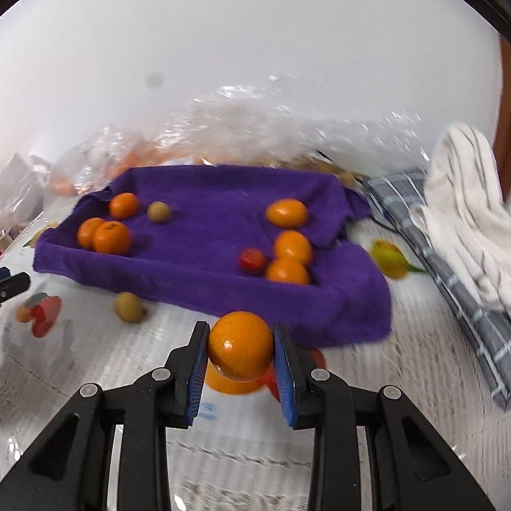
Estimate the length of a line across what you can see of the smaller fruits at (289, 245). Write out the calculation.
Physical size ≈ 3.4 cm
Edge pixels: (275, 241), (312, 252)
Apparent size = √((312 − 275)² + (252 − 241)²) = 39 px
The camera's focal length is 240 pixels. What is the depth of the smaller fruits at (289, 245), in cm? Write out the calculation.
Depth = focal length × physical size / apparent size = 240 × 3.4 / 39 = 20.9 cm
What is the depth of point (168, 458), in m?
0.109
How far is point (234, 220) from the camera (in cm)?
27.4
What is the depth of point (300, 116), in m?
0.306
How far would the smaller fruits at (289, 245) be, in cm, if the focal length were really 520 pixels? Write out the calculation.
Depth = focal length × physical size / apparent size = 520 × 3.4 / 39 = 45.3 cm
